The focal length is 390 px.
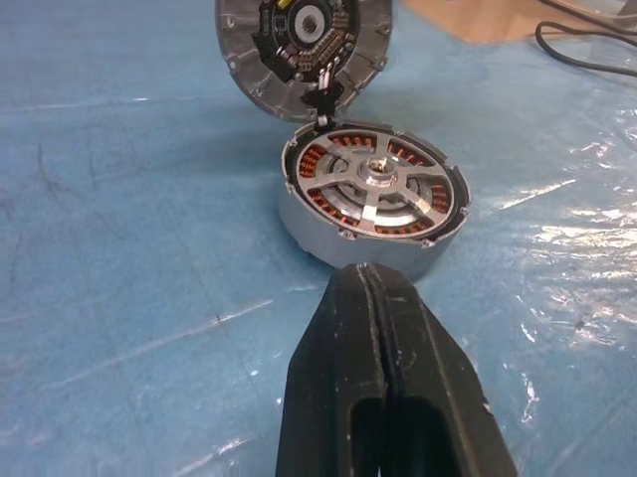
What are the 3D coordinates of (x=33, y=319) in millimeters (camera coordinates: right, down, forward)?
(-107, 29, 143)

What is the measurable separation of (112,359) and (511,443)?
0.153 metres

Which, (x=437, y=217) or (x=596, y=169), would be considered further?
(x=596, y=169)

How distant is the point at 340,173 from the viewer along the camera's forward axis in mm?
190

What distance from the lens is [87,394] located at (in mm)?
131

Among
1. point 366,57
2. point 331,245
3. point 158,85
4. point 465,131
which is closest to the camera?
point 331,245

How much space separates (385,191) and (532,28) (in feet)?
1.752

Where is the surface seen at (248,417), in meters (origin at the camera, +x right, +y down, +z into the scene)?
(-0.026, 0.062, 0.137)

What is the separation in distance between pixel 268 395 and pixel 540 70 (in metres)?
0.479

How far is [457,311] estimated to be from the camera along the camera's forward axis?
0.189m

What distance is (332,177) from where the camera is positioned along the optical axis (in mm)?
187

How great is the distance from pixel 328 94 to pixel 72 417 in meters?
0.180

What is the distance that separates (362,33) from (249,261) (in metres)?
0.131

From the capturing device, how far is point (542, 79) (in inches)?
16.82

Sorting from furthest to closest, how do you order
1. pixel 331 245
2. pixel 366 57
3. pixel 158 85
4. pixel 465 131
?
pixel 465 131 → pixel 158 85 → pixel 366 57 → pixel 331 245

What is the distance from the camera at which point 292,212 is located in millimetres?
179

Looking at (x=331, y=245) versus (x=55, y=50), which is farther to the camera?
(x=55, y=50)

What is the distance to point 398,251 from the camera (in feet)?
0.558

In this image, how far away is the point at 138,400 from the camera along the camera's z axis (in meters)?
0.133

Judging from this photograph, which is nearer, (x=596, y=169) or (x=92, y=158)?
(x=92, y=158)

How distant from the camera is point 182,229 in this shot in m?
0.186

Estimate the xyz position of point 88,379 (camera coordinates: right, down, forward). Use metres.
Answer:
(-0.081, 0.048, 0.134)

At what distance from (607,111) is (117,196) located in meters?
0.463
